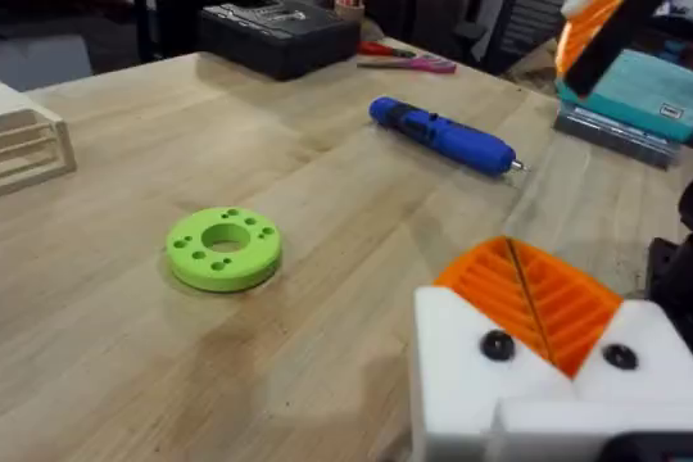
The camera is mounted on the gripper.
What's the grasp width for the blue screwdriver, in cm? Maybe 4.6 cm.
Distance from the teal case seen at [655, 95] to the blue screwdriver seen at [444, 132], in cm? ~38.9 cm
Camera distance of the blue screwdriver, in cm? It's 59.4 cm away.
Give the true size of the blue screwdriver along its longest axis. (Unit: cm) Approximately 21.8 cm.
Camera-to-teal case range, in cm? About 73.9 cm from the camera.
